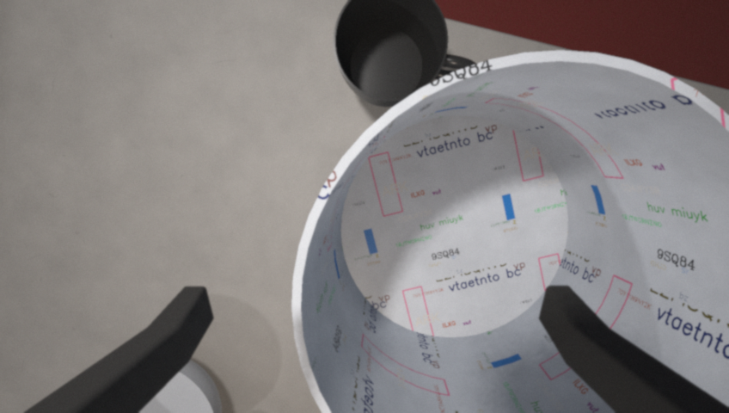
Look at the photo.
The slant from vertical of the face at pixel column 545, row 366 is 2°.
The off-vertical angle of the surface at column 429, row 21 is 3°.
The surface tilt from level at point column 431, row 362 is 88°.
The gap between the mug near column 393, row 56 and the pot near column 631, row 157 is 1.1 centimetres.
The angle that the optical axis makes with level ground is 82°.
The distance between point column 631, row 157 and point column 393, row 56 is 22.1 centimetres.
